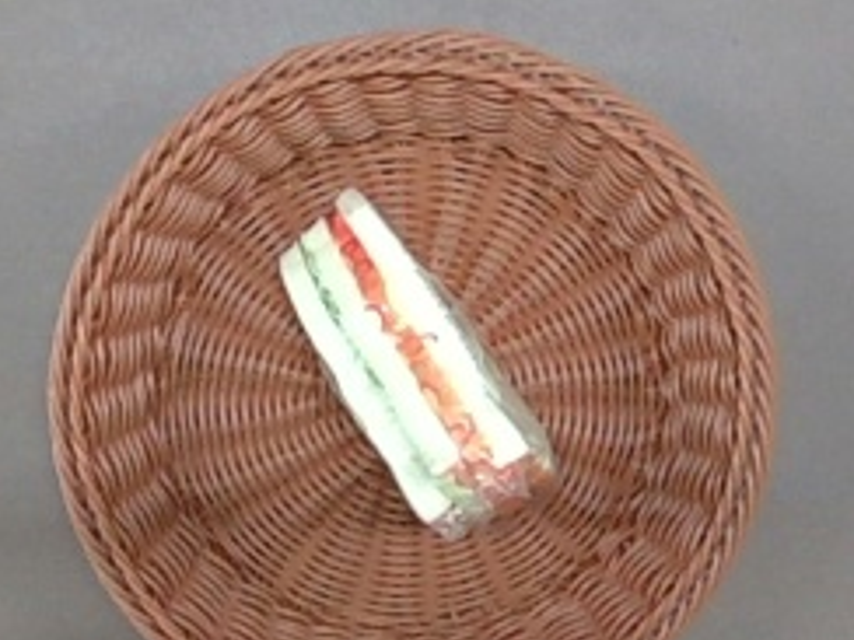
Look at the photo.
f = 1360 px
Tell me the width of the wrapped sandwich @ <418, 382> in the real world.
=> 54 millimeters
